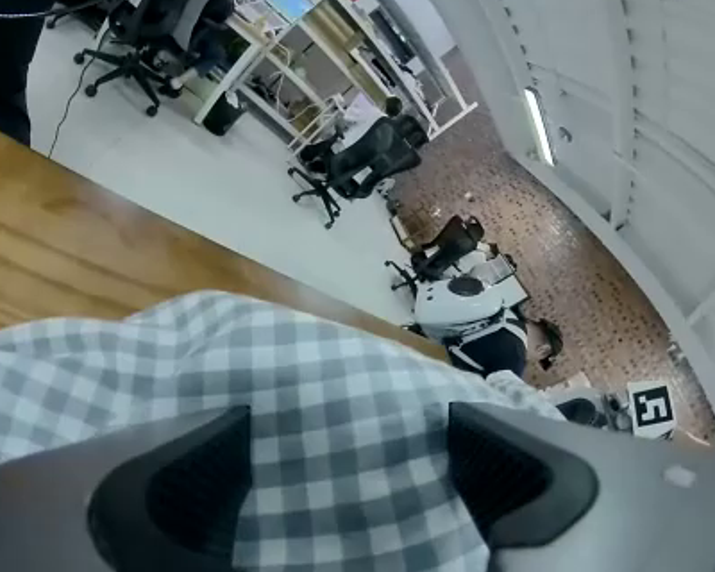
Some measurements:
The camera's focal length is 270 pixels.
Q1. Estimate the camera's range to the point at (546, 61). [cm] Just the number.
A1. 207

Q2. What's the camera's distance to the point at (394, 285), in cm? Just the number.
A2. 280

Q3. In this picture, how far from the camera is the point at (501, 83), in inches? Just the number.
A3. 114

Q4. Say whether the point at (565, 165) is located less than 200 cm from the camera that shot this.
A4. Nope.

